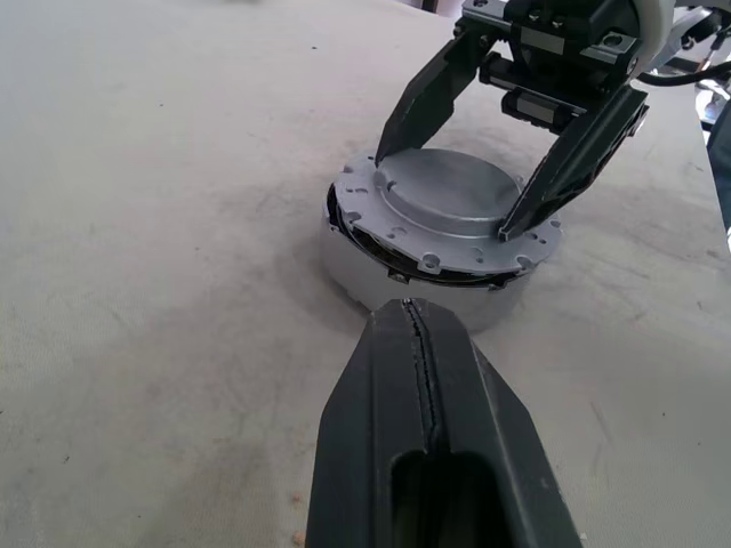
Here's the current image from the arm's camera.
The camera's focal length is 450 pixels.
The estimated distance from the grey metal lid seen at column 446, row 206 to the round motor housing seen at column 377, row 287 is 1.7 inches.
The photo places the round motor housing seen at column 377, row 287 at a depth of 6.9 inches.
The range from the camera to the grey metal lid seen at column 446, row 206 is 7.0 inches.
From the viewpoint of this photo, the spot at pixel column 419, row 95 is 7.9 inches away.
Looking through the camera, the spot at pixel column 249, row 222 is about 8.6 inches away.
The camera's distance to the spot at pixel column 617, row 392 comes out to 7.0 inches.
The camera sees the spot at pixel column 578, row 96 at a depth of 7.3 inches.
